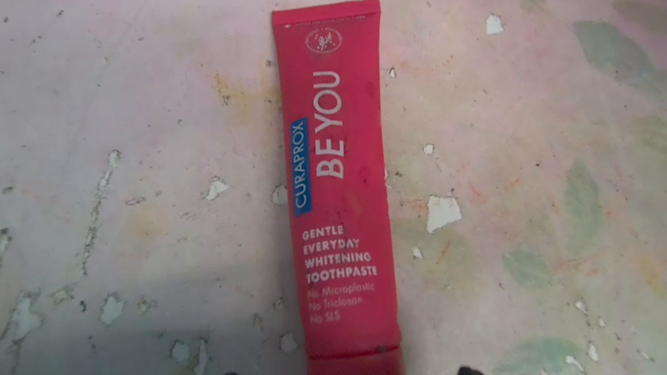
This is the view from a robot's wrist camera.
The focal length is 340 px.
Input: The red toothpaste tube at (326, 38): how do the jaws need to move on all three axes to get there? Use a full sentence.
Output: The gripper-frame move from the fingertips to the red toothpaste tube at (326, 38) is 0.4 in left, 2.9 in up and 3.0 in forward.
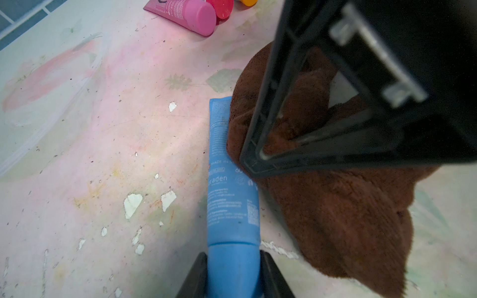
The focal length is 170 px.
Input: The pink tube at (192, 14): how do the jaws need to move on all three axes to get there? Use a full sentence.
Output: The gripper-frame move from the fingertips to the pink tube at (192, 14) is 1.7 in left, 5.4 in up and 6.4 in forward.
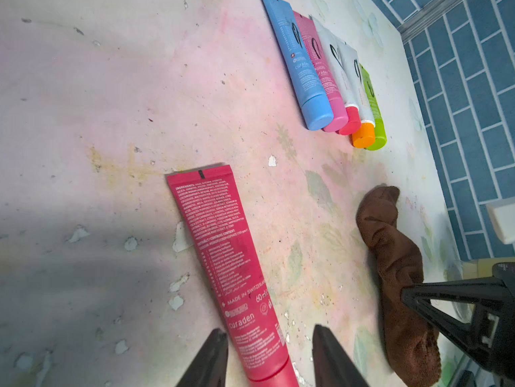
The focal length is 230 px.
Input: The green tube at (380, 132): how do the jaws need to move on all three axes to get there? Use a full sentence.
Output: The gripper-frame move from the fingertips to the green tube at (380, 132) is 5.9 in right, 1.1 in up and 9.8 in forward.
